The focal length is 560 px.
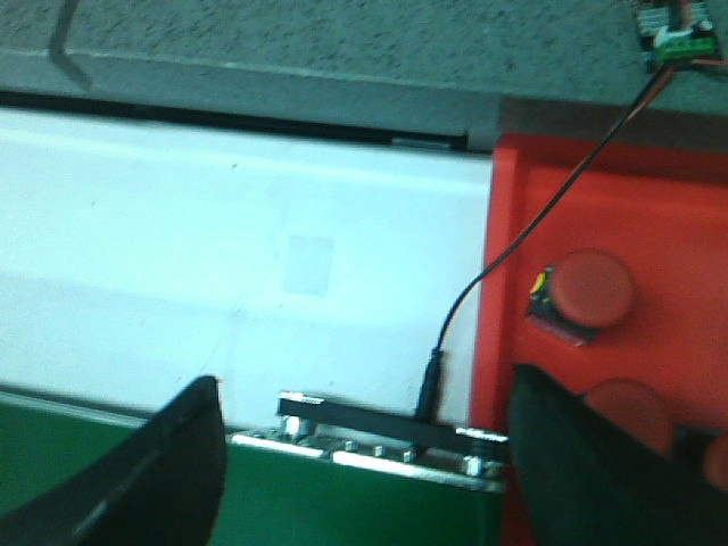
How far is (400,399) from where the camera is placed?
12.97 inches

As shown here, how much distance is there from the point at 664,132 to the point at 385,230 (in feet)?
0.536

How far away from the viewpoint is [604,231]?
337mm

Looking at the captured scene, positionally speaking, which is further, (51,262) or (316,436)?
(51,262)

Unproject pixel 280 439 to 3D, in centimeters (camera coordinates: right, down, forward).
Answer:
(-3.9, 8.8, 27.5)

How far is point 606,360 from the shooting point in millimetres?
316

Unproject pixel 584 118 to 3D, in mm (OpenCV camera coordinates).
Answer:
(111, -70, 279)

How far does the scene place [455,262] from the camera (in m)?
0.350

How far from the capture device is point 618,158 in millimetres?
322

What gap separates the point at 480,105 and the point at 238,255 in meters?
0.181

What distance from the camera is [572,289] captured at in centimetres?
25.9

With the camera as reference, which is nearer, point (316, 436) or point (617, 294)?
point (617, 294)

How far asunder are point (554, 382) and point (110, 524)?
7.4cm

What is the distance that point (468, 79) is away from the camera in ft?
0.904

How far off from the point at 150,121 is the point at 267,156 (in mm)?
92

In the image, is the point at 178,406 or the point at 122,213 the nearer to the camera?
the point at 178,406

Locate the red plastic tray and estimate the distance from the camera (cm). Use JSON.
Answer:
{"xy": [671, 217], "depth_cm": 33.4}

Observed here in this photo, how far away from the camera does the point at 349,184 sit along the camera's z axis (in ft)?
1.221
